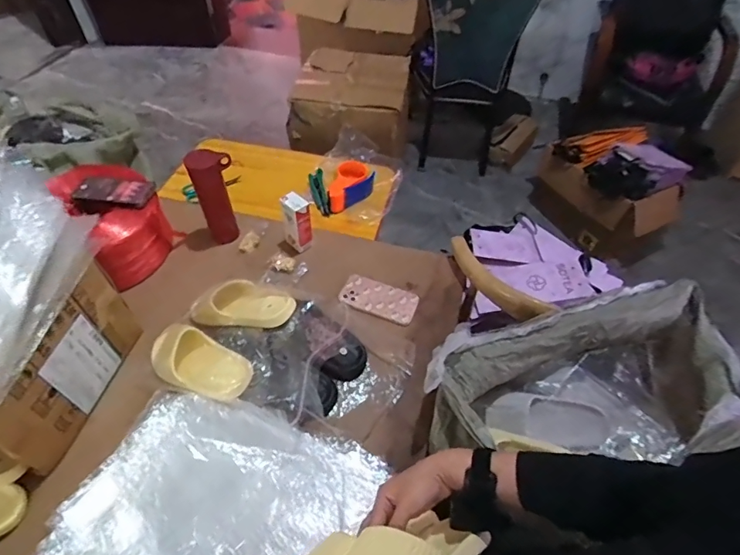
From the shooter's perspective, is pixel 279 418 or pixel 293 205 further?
pixel 293 205

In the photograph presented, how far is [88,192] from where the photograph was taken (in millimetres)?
925

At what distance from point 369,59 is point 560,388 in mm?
1504

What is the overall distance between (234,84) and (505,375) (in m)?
2.187

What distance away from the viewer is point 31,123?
1173 mm

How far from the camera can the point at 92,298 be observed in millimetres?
732

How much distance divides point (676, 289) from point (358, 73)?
56.31 inches

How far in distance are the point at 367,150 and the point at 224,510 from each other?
3.169ft

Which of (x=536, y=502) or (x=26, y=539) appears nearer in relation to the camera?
(x=536, y=502)

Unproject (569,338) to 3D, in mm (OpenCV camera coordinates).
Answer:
(372, 114, 823)

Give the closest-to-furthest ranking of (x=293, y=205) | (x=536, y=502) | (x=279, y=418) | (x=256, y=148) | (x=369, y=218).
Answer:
(x=536, y=502)
(x=279, y=418)
(x=293, y=205)
(x=369, y=218)
(x=256, y=148)

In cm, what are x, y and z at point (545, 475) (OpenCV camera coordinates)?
(19.2, 21.6, 48.3)

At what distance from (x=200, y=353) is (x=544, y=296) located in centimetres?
74.0

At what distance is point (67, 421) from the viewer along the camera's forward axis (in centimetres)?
72.5

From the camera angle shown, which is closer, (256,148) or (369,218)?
(369,218)

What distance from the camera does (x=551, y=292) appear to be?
1014mm

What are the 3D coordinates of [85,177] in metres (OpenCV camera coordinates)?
(-0.590, -0.207, 0.947)

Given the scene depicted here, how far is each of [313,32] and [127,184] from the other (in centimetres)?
151.1

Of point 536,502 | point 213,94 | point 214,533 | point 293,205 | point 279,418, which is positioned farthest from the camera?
point 213,94

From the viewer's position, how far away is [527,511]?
1.569 ft

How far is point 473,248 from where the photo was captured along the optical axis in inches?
44.20

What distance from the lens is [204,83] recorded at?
94.40 inches

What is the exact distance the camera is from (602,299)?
84.2 centimetres
